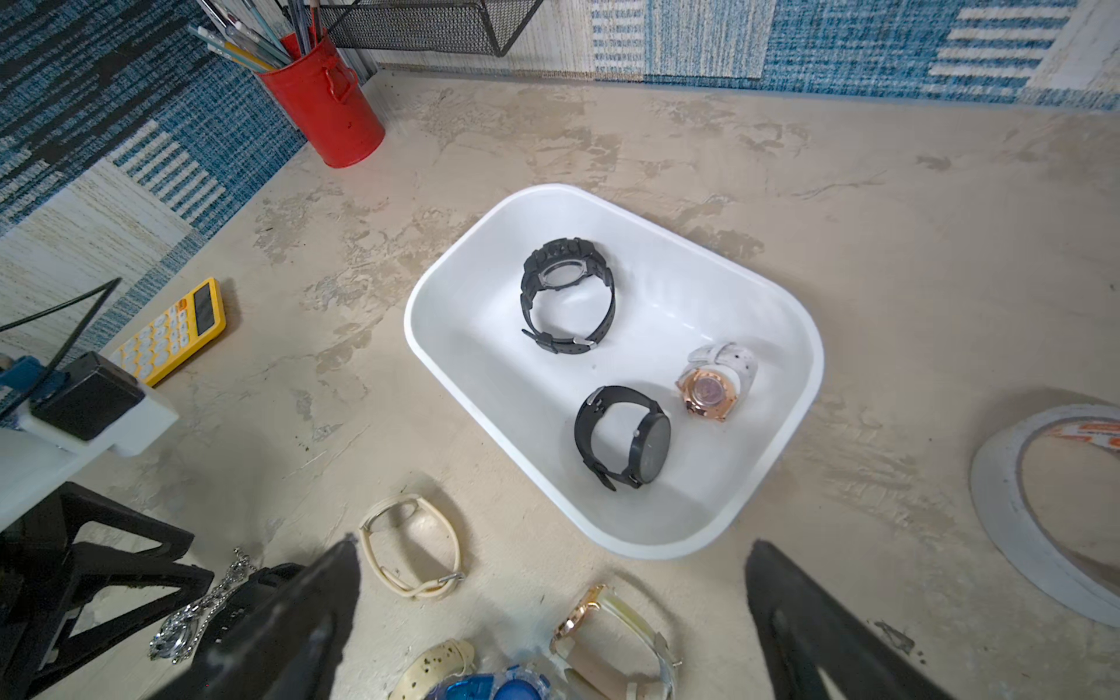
What distance separates the black watch near x=566, y=261 from the camera? Give it in m.
0.30

Is the white tub near x=690, y=300 more than 0.07 metres in width?
Yes

What is the distance between the camera and the white tub near x=690, y=300? Give it in m.
0.28

